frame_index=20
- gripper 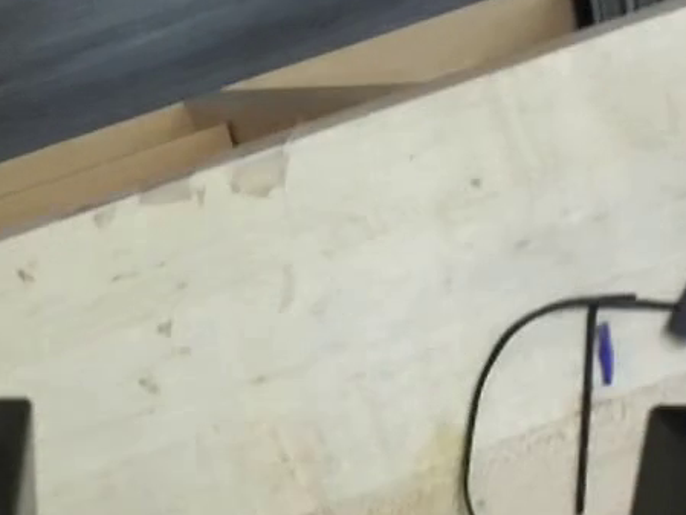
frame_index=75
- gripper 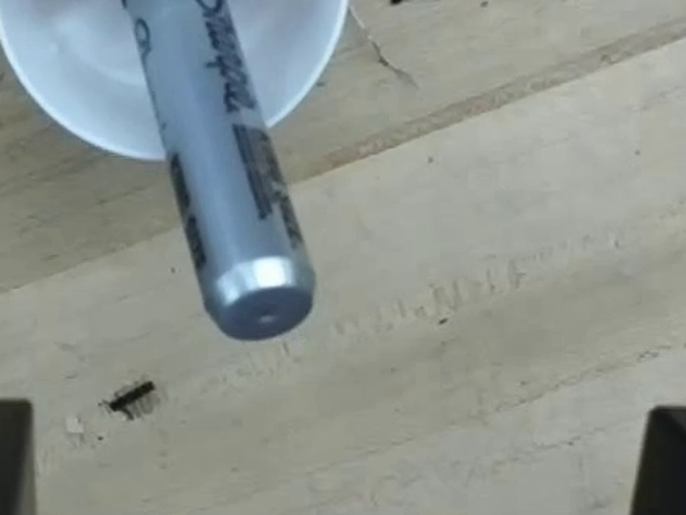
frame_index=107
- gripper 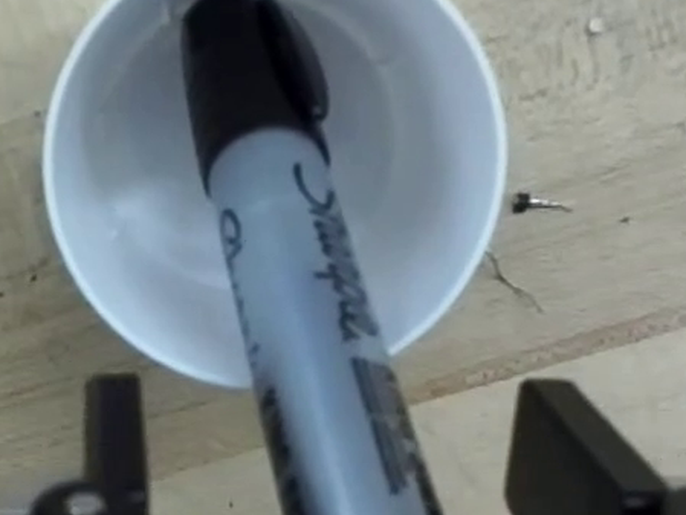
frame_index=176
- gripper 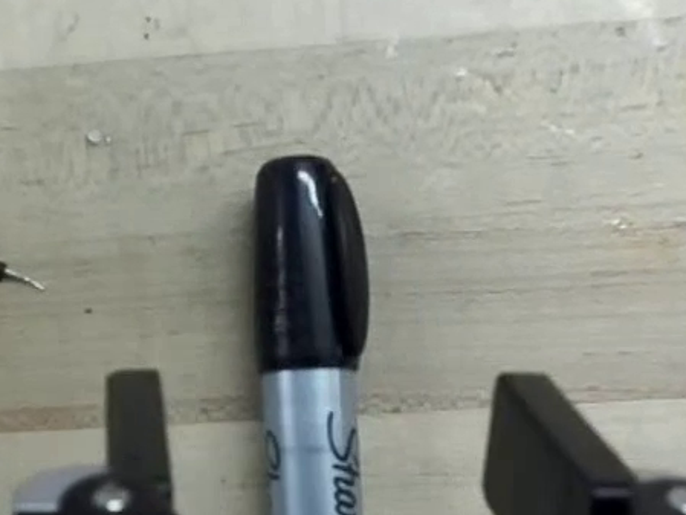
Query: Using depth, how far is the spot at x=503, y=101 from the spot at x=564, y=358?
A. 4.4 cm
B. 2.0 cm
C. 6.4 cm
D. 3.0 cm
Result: C
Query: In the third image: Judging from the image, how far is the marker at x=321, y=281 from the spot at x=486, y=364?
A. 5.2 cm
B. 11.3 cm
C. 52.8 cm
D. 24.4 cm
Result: B
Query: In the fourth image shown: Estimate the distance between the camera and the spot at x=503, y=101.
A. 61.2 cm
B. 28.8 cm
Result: B
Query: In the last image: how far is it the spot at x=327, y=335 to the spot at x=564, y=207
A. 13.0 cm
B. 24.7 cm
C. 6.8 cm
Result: C
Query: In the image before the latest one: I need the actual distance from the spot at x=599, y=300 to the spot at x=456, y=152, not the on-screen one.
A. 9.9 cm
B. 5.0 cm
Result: A
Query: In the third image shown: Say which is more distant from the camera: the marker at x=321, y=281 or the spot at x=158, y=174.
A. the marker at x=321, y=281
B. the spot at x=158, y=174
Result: B
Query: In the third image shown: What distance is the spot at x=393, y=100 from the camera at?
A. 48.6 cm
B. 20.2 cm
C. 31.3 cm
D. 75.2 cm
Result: B
